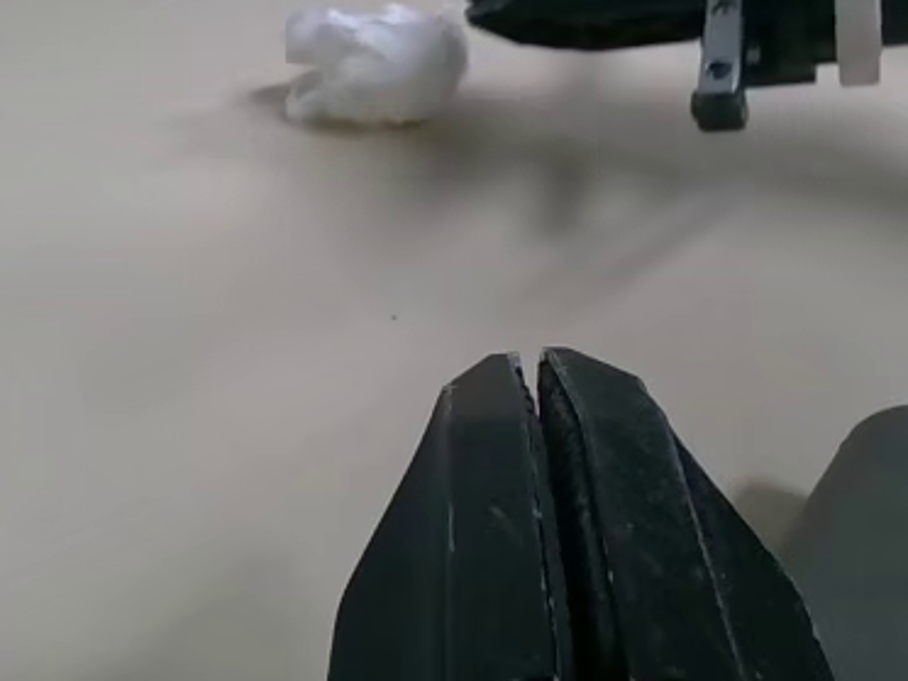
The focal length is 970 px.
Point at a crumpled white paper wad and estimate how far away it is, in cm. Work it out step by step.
Pixel: (369, 64)
Edge pixels: (294, 64), (467, 64)
Apparent size = 467 - 294 = 173 px
Real size ~ 5.4 cm
Distance = focal length * real size / apparent size = 970 * 5.4 / 173 = 30.3 cm
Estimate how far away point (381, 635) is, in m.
0.064
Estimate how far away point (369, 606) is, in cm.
6.7
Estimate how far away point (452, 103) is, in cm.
31.8
